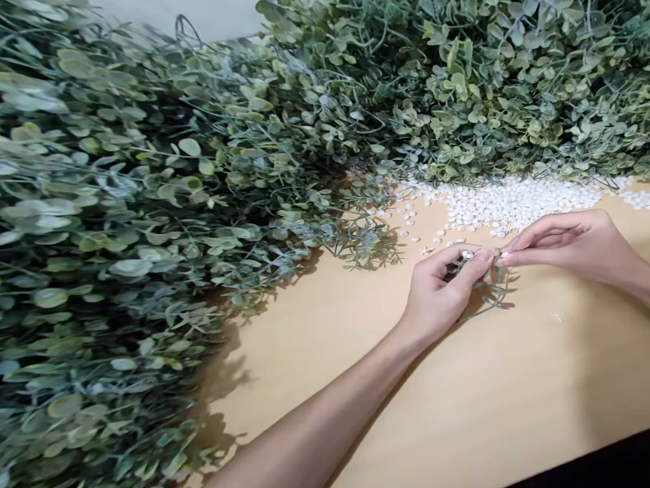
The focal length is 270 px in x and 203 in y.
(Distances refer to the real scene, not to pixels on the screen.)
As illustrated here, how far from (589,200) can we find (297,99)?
351 mm

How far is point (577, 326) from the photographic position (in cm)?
18.5

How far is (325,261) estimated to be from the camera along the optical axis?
37.8 cm

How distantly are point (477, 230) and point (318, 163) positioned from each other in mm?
246

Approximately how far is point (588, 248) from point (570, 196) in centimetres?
14.2

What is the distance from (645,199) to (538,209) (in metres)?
0.139

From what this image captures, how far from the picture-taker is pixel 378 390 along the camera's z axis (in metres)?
0.237

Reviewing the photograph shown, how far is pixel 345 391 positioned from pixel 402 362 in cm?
4.7

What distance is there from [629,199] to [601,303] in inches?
7.05

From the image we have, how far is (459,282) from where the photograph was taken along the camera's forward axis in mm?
208

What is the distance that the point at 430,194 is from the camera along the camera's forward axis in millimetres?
346

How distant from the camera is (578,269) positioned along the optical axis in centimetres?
15.5

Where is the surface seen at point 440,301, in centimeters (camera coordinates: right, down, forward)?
(8.0, 6.4, 21.2)

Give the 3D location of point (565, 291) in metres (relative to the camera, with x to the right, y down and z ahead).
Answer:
(0.216, 0.069, 0.201)

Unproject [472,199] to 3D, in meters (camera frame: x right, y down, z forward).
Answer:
(0.161, -0.077, 0.309)

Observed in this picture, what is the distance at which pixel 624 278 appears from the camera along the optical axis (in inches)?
5.21

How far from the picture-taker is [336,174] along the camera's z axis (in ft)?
1.414

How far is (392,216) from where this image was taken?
0.361m
